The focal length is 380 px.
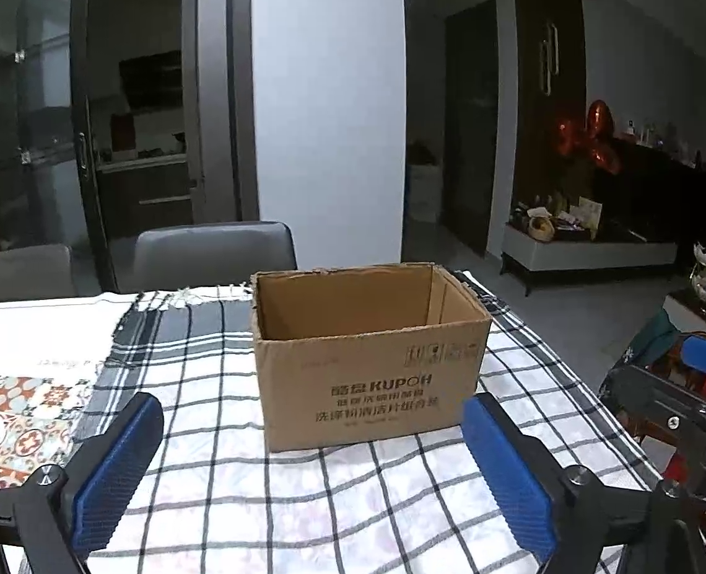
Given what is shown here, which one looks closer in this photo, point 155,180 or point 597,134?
point 597,134

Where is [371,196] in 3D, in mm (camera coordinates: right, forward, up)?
(78, 1516, 364)

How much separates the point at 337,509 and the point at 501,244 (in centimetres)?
268.0

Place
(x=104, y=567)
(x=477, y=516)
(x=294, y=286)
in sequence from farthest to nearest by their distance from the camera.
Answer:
(x=294, y=286) > (x=477, y=516) > (x=104, y=567)

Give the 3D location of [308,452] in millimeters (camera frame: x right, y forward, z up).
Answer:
(-45, 383, -179)

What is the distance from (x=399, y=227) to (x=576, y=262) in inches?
60.78

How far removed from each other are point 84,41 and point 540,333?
263.7 centimetres

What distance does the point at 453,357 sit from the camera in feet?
1.195

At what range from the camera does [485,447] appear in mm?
100

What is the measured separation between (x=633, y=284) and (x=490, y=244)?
1369mm

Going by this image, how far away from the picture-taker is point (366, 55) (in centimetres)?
126.2

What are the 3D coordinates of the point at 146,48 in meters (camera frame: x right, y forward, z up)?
(-1.822, 2.605, 2.209)

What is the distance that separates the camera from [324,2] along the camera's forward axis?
44.75 inches

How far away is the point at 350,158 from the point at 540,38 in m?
1.872

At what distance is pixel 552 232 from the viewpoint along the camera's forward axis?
84.99 inches

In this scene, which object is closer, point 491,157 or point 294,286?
point 294,286

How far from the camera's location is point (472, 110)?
111.36 inches

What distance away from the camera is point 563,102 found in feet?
7.146

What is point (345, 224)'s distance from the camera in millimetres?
1544

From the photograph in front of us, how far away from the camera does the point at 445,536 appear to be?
0.290 m

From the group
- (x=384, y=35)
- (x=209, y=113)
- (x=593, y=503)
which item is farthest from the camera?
(x=209, y=113)

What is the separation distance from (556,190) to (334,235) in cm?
187.6

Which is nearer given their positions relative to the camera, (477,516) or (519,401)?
(477,516)
